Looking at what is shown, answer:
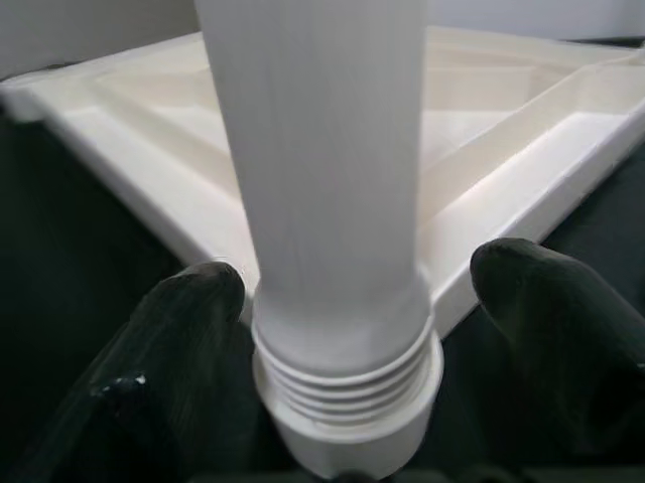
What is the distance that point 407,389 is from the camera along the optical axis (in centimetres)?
8.0

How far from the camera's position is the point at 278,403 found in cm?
8.6

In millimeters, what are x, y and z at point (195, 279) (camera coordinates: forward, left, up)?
(82, 26, -9)

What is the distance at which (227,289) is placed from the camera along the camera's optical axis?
86 mm

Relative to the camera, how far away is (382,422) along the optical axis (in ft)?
0.268

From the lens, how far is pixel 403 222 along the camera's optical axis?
6.3cm

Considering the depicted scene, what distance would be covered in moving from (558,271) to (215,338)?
0.204 feet

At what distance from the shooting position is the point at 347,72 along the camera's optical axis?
0.050 metres

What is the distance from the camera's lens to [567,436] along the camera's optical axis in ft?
0.232

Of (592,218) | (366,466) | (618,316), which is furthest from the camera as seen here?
(592,218)

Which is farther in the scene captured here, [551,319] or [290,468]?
[290,468]

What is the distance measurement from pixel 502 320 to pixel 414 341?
0.027 meters

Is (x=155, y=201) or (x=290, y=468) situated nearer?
(x=290, y=468)

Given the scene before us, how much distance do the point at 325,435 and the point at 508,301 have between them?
4.7 centimetres

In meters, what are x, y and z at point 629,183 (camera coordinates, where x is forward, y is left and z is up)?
(0.188, -0.142, 0.024)

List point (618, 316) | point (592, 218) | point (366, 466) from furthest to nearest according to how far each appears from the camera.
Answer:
point (592, 218), point (366, 466), point (618, 316)

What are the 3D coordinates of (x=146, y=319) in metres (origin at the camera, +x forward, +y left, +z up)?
(0.067, 0.029, -0.014)

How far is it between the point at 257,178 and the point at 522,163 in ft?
0.567

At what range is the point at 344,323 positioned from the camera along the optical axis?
69 mm

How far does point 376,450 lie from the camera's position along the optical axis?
8.4 cm

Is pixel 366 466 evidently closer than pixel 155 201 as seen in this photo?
Yes

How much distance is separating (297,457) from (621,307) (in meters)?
0.072

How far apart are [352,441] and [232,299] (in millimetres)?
38
